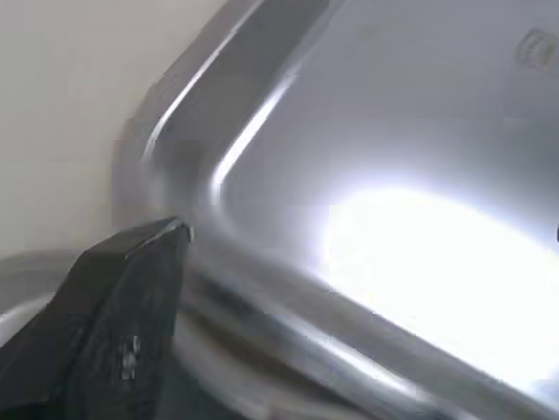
The spot at <340, 137> and the spot at <127, 366>: which of them is farther from the lens?
=> The spot at <340, 137>
Depth estimate for the spot at <210, 210>, please.
=> 191 mm
How far into the scene is the spot at <246, 298>, counting from the camera?
=> 167 mm
Camera distance of the spot at <267, 309>?
=> 165 mm
